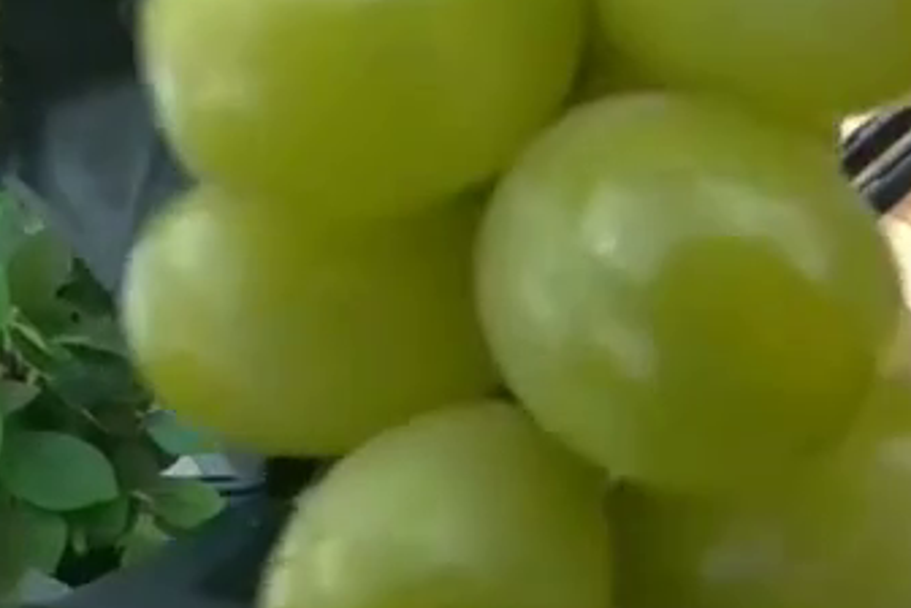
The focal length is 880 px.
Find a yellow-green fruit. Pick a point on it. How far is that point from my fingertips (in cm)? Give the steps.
Where the fingertips would meet: pixel (643, 424), depth ~ 10.9 cm
Yellow-green fruit: pixel (437, 582), depth ~ 5.2 cm
Ahead = object depth - fingertip depth = 5.2 - 10.9 = -5.7 cm
Right of the fingertips ~ -1.8 cm
Down from the fingertips ~ 0.0 cm
Total distance = sqrt(ahead**2 + right**2 + down**2) = sqrt((-5.7)**2 + (-1.8)**2 + 0.0**2) = 6.0 cm
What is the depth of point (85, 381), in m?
0.32
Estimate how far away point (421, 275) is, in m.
0.06
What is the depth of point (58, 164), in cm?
9.4
